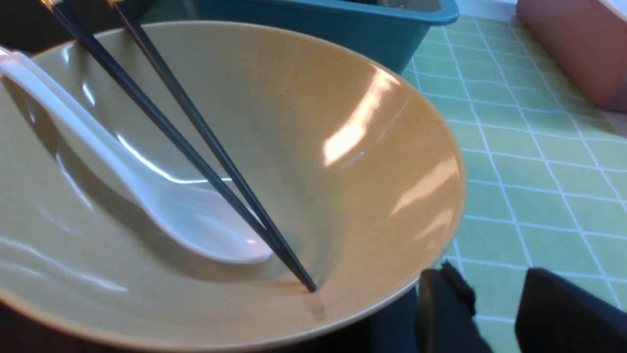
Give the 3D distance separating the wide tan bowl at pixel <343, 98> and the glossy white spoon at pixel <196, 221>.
114 mm
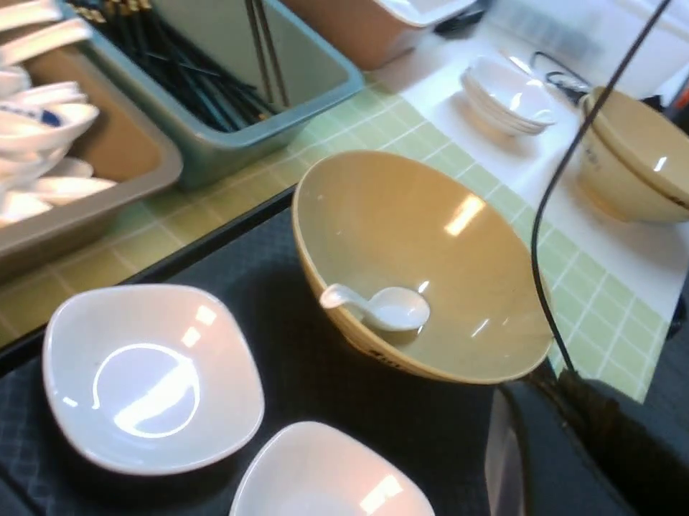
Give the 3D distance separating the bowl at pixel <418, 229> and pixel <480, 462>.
200 mm
